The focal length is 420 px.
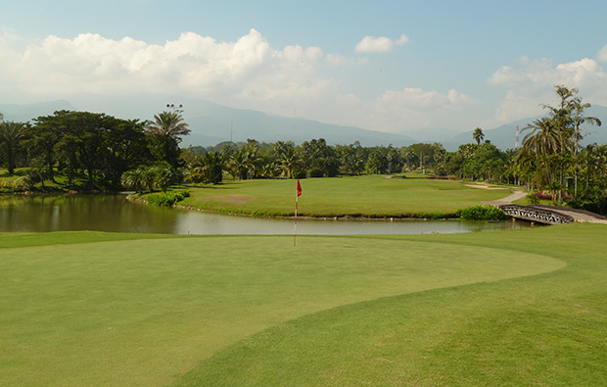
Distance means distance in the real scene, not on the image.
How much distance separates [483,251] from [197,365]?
16.0 meters

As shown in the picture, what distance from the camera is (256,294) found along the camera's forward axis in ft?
35.3

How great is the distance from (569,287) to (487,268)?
3134 millimetres

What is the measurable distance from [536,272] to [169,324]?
1204cm

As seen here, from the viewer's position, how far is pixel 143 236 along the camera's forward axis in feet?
85.5

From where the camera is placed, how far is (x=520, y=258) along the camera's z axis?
17438mm

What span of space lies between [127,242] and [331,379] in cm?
1828

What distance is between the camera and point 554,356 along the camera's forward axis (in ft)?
22.4

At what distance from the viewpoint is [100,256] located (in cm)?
1633

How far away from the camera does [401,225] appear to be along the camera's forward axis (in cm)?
4703

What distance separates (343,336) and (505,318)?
3.49 m

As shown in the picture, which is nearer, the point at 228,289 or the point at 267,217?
the point at 228,289

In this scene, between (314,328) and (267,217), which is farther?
(267,217)

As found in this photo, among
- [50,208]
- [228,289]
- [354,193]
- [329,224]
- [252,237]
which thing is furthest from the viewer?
[354,193]

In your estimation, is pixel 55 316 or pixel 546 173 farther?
pixel 546 173

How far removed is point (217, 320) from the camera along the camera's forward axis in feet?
28.8

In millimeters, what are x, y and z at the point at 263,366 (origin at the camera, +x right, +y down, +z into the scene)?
(-623, 2723, 6641)

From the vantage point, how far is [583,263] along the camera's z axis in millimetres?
16453

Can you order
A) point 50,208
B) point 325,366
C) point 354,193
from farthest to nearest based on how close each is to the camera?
point 354,193 → point 50,208 → point 325,366

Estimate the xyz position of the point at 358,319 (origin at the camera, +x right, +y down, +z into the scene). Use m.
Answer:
(1.15, 2.63, 8.80)

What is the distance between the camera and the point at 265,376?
6.31m

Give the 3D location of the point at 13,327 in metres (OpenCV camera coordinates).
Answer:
(-5.57, 2.57, 8.11)

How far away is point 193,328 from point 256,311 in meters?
1.61
